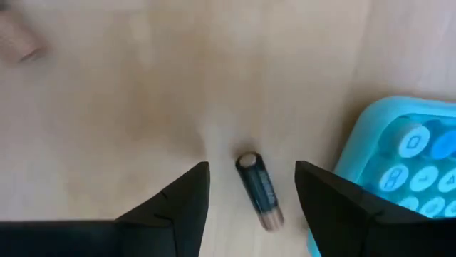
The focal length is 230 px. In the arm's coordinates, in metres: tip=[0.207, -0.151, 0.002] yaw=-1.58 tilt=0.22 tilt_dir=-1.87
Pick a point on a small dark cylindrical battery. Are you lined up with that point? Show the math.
Small dark cylindrical battery: pixel (251, 167)
Going straight down, the gripper lands at: (251, 168)
Gap right in the image ≈ -0.001 m
Gap up in the image ≈ 0.001 m
Image right, in the arm's axes = (cos(yaw), sin(yaw)) = (cos(-1.58), sin(-1.58)) = (-0.009, -1.000)
Image up, in the arm's axes = (-sin(yaw), cos(yaw)) = (1.000, -0.009)
Move = gap right × image right + gap up × image up = -0.001 × (-0.009, -1.000) + 0.001 × (1.000, -0.009) = (0.001, 0.001) m
Target = tip + move = (0.207, -0.151) + (0.001, 0.001) = (0.208, -0.150) m
Length of the move = √(0.001² + 0.001²) = 0.001 m
Lined up (within 0.02 m)? 0.001 < 0.02, so yes
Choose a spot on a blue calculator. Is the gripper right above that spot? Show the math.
Blue calculator: pixel (397, 159)
Going straight down, the gripper lands at: (251, 168)
Gap right in the image ≈ 0.062 m
Gap up in the image ≈ 0.008 m
Image right, in the arm's axes = (cos(yaw), sin(yaw)) = (cos(-1.58), sin(-1.58)) = (-0.009, -1.000)
Image up, in the arm's axes = (-sin(yaw), cos(yaw)) = (1.000, -0.009)
Move = gap right × image right + gap up × image up = 0.062 × (-0.009, -1.000) + 0.008 × (1.000, -0.009) = (0.007, -0.062) m
Target = tip + move = (0.207, -0.151) + (0.007, -0.062) = (0.214, -0.213) m
Length of the move = √(0.007² + (-0.062)²) = 0.062 m
Lined up (within 0.02 m)? 0.062 ≥ 0.02, so no
